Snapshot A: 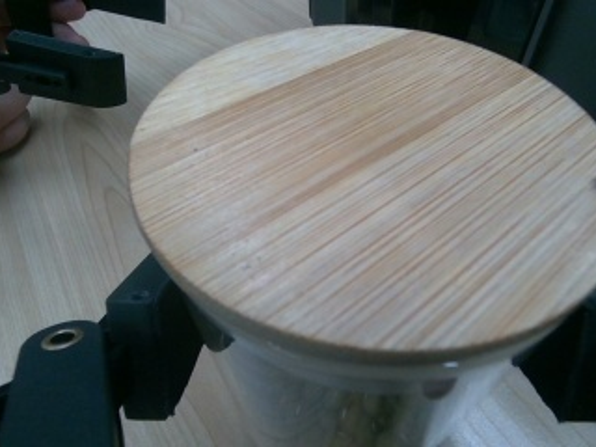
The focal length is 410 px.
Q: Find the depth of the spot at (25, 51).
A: 168mm
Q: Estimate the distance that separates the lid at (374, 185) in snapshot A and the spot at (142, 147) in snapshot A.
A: 37mm
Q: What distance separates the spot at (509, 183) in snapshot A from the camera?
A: 59mm
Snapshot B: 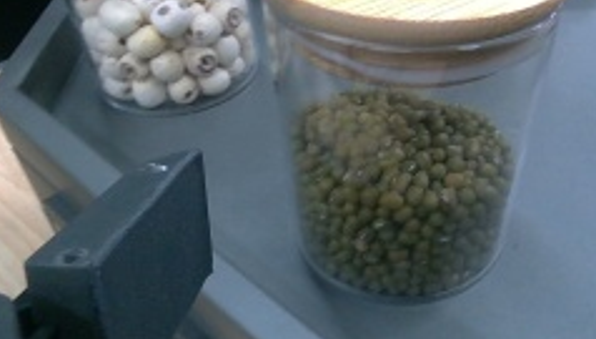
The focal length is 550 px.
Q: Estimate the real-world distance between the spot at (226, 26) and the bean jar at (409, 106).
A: 133mm
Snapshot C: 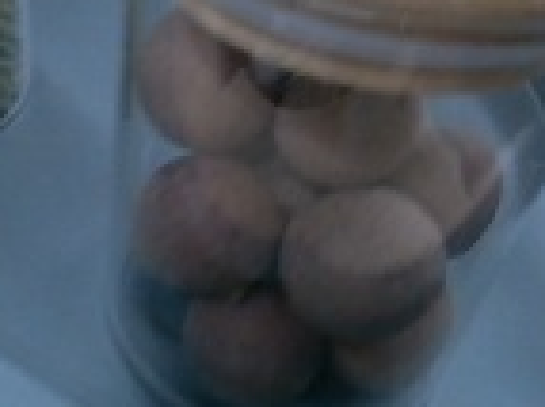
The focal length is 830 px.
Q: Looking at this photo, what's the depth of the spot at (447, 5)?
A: 107mm
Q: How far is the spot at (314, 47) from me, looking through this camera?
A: 115mm
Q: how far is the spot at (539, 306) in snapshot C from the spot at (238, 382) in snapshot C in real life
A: 89mm
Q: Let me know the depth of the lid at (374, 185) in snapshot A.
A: 59mm
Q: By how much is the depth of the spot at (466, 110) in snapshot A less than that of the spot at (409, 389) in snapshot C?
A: 101mm
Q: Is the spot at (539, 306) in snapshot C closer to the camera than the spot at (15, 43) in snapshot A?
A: no
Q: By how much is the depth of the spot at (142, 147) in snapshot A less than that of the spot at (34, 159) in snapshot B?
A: 152mm
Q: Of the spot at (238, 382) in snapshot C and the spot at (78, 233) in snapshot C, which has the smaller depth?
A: the spot at (238, 382) in snapshot C
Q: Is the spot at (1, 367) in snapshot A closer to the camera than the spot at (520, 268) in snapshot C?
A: yes
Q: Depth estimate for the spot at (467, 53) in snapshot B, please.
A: 111mm
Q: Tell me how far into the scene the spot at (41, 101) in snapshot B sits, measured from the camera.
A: 241mm
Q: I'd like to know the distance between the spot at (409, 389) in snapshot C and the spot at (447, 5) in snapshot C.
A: 89mm
